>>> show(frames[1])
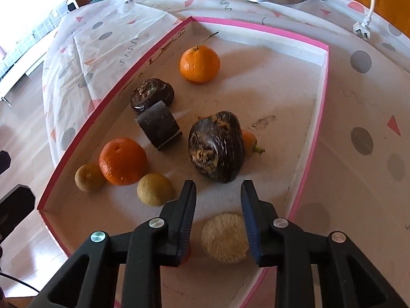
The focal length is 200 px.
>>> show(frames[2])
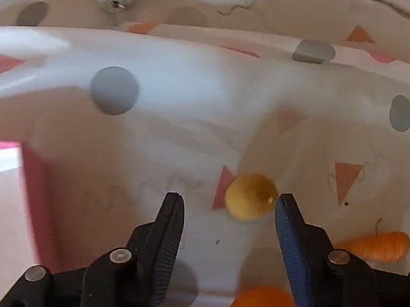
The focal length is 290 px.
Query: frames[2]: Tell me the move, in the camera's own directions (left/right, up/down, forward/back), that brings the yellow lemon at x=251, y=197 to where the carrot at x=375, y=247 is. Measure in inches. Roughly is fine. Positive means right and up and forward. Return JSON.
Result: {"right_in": 3, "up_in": -2, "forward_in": 1}
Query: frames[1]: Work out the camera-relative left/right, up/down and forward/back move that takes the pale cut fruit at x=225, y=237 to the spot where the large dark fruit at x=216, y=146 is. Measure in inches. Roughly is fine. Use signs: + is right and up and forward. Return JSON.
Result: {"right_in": 0, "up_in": 2, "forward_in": 1}
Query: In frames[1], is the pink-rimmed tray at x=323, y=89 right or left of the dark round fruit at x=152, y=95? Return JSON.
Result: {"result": "right"}
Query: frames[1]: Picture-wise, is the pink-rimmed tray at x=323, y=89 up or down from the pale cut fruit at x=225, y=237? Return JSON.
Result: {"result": "up"}
